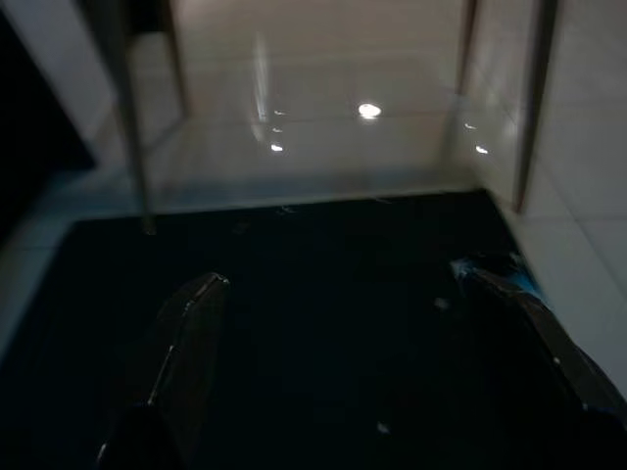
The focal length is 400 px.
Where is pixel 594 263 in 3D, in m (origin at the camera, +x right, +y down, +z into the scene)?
(0.700, 0.078, 1.028)

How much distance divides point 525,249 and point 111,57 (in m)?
1.08

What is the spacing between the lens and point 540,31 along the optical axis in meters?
0.84

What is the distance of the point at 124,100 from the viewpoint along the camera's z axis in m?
0.89

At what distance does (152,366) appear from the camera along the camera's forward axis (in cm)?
7.3

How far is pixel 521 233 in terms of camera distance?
1095 millimetres

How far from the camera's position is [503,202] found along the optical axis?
1149 millimetres

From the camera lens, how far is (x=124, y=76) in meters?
0.87

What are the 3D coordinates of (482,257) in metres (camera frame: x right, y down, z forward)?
(0.412, 0.060, 1.020)

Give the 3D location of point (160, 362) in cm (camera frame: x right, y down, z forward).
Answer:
(-2.9, 2.4, 7.3)

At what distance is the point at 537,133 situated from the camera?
986 millimetres

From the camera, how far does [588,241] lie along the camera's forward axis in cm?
108.0

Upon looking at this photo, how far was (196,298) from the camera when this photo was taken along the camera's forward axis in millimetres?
90
